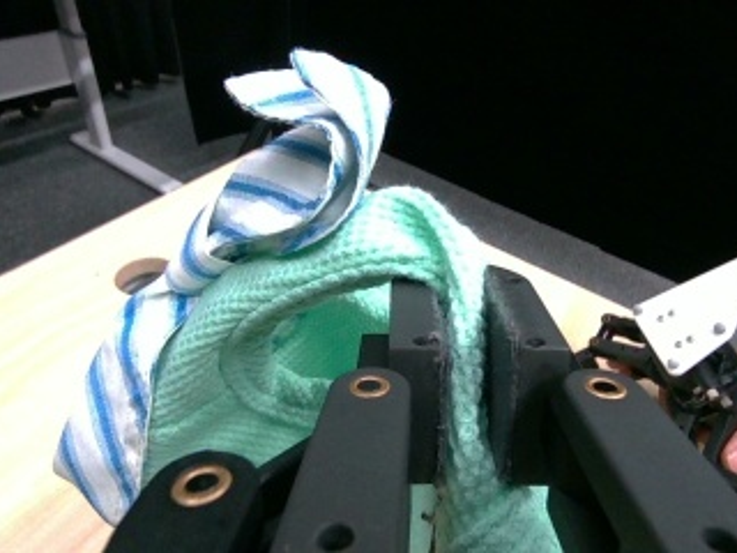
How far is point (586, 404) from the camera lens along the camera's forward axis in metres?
0.066

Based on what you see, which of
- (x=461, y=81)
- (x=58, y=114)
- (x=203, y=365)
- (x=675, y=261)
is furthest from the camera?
(x=58, y=114)

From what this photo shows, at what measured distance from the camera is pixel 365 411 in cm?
6.7

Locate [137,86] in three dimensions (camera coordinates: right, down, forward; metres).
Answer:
(-0.955, -0.790, 2.156)

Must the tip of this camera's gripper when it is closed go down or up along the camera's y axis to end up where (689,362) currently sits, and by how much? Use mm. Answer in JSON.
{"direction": "down", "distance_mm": 42}

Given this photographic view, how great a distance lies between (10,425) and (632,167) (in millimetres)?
893

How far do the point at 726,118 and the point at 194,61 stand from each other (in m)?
1.332

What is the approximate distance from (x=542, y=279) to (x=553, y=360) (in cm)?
45.2

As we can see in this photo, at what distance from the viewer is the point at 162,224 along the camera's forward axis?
0.502m

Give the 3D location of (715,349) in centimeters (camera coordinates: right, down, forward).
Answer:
(19.3, 4.0, 26.1)

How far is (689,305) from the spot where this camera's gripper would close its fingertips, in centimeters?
24.1

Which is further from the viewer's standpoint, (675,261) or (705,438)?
(675,261)

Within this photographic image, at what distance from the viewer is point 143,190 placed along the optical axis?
166.1 centimetres

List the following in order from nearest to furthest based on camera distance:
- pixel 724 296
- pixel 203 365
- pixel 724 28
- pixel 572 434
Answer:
pixel 572 434 < pixel 203 365 < pixel 724 296 < pixel 724 28

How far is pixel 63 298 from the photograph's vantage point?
0.420 meters

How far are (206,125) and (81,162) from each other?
1.582 feet

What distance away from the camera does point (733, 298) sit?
0.264 metres

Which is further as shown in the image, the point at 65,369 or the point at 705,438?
the point at 65,369

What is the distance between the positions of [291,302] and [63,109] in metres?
2.287

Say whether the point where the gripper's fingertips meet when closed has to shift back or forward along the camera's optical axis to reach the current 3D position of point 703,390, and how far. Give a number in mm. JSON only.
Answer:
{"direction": "forward", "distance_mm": 170}

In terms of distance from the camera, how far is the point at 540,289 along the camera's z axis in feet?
1.602

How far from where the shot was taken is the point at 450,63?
997 mm

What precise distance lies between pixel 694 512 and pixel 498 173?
40.43 inches

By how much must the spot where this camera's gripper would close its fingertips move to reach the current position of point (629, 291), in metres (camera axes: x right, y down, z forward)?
(0.734, 0.035, 1.266)

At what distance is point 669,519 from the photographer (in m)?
0.047

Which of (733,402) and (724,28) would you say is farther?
(724,28)

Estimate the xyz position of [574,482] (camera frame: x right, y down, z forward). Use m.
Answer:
(0.029, 0.029, 0.067)
